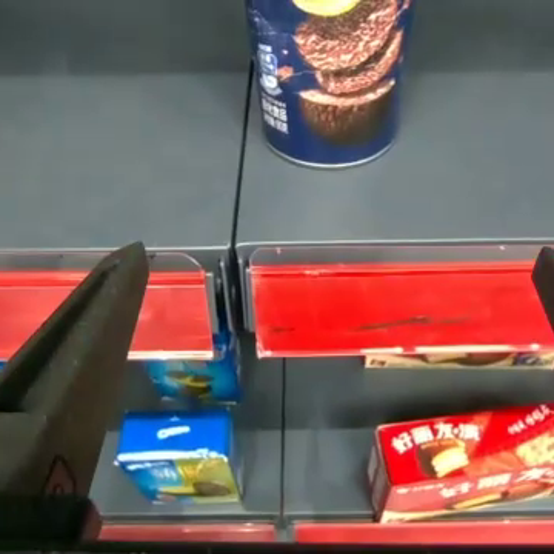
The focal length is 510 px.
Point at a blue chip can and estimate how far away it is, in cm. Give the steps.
Location: (331, 70)
Edges: (259, 83), (397, 83)
Size in pixels = 397 - 259 = 138 px
True size ≈ 6.2 cm
Distance from the camera = focal length * true size / size in pixels = 510 * 6.2 / 138 = 22.9 cm
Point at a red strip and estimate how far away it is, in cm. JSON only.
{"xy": [465, 300], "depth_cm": 21.1}
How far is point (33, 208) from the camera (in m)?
0.23
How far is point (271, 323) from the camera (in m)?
0.21
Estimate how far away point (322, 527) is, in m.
0.53
